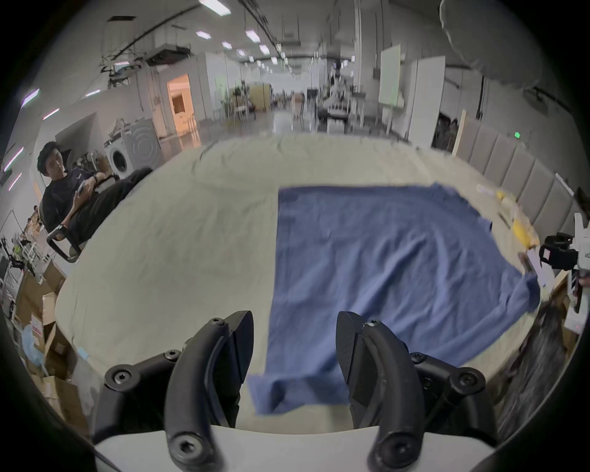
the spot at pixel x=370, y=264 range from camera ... 10.6 in.
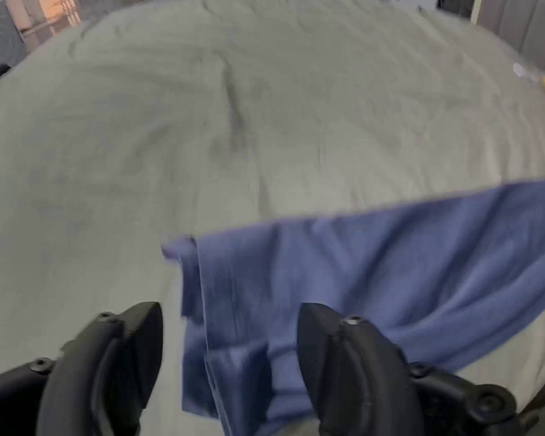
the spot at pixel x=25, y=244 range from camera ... 6.3 in.
